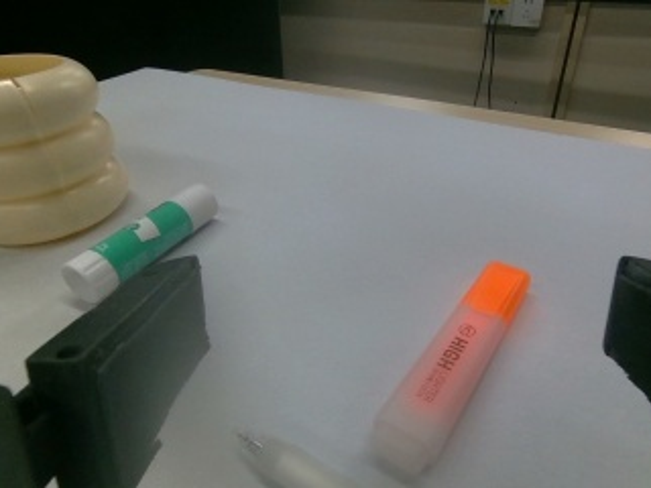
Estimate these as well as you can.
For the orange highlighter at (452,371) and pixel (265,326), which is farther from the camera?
pixel (265,326)

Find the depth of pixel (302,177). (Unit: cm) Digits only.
35.4

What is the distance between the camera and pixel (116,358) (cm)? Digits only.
6.4

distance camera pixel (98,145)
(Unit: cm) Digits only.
29.6

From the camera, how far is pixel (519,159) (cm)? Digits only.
35.4

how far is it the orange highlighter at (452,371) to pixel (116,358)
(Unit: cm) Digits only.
13.8

